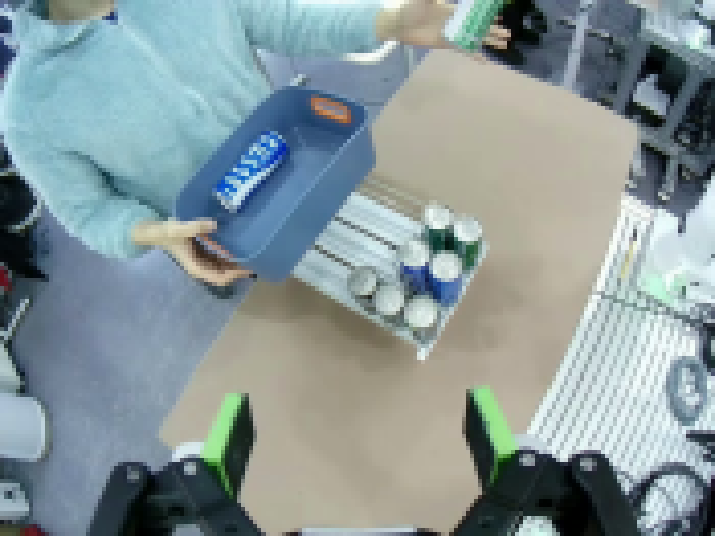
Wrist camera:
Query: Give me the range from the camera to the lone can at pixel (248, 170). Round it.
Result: 61 centimeters
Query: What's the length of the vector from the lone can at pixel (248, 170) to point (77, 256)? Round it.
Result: 224 centimeters
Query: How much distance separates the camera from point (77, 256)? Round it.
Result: 214 centimeters
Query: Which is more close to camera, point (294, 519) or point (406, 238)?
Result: point (294, 519)
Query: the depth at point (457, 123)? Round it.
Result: 87 centimeters
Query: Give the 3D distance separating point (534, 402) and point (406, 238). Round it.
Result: 39 centimeters
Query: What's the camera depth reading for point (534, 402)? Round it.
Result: 63 centimeters
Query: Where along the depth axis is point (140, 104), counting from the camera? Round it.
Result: 55 centimeters
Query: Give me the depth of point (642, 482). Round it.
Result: 61 centimeters
